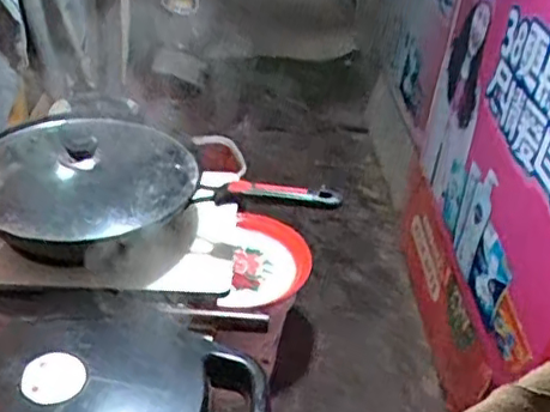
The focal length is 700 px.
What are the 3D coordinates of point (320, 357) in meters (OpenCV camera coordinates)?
(0.126, 0.422, 1.939)

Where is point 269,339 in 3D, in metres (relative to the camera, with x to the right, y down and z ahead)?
(-0.014, 0.301, 1.565)

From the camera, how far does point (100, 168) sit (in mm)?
916

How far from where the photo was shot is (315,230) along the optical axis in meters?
2.16

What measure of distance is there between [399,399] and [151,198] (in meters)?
1.12

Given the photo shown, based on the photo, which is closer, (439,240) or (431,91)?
(439,240)

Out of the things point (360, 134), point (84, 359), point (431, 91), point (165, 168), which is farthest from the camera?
point (360, 134)

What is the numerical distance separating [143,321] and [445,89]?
1.53 m

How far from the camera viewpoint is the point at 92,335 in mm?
726

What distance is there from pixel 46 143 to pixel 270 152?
1.81m

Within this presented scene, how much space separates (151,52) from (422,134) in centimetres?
127.9

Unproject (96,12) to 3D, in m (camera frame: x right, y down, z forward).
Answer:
(-0.548, -0.594, 2.116)

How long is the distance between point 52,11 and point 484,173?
1.02m

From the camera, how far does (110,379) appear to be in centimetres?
67.8

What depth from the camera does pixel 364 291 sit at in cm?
199.0

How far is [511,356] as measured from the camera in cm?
140.4

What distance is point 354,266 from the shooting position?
206.5 cm

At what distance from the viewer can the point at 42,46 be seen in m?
1.54

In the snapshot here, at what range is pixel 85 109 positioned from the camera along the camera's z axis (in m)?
1.66

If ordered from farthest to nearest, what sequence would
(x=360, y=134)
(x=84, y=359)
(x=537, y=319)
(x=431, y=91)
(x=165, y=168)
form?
(x=360, y=134) → (x=431, y=91) → (x=537, y=319) → (x=165, y=168) → (x=84, y=359)

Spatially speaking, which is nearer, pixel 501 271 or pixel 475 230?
pixel 501 271

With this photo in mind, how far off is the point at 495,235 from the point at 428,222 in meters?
0.49

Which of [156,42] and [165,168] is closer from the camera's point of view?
[165,168]
